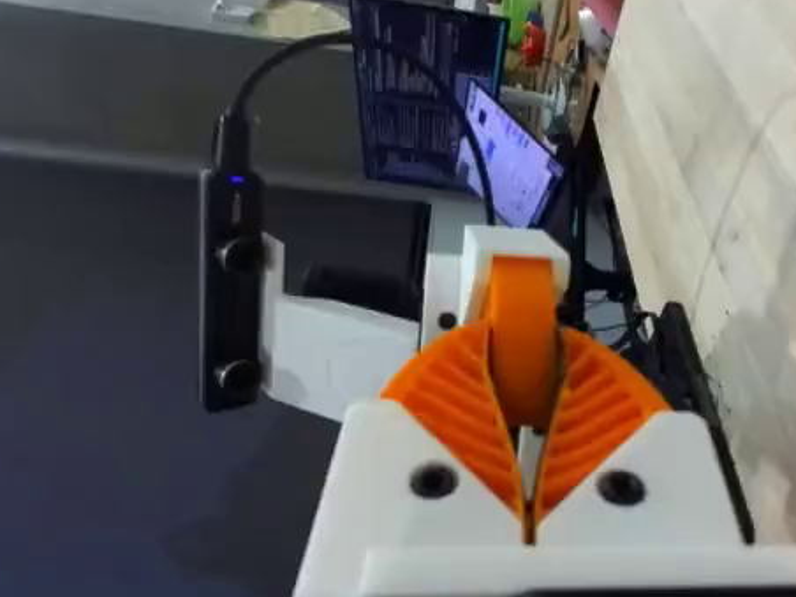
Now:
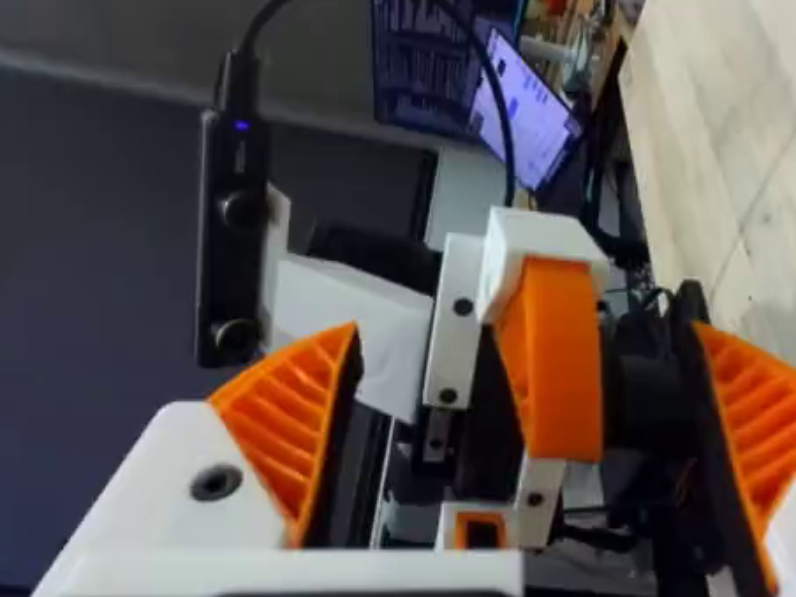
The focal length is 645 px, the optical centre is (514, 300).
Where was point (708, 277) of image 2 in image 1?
[688, 297]
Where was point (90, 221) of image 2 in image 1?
[93, 295]
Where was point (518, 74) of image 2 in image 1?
[499, 123]
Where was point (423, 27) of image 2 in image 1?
[406, 86]
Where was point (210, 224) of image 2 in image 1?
[213, 274]
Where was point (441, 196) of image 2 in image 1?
[435, 246]
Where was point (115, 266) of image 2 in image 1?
[118, 338]
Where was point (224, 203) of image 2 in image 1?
[223, 251]
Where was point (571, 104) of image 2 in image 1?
[553, 148]
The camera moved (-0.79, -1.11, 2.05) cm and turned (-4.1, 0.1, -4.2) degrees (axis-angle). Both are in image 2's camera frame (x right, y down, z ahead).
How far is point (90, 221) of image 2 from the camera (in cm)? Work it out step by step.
In image 1: (93, 295)
Lens distortion: small
Without the rotation = (93, 295) rotated by (4.1, -0.1, 4.2) degrees = (93, 218)
Disparity in x = 93 - 90 = 3 px, too small to triangulate
Depth by eye: about 178.6 cm
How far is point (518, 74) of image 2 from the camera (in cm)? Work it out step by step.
In image 1: (499, 123)
Lens distortion: small
Without the rotation = (499, 123) rotated by (4.1, -0.1, 4.2) degrees = (513, 72)
Disparity in x = 513 - 518 = -5 px, too small to triangulate
Depth by eye: about 77.9 cm
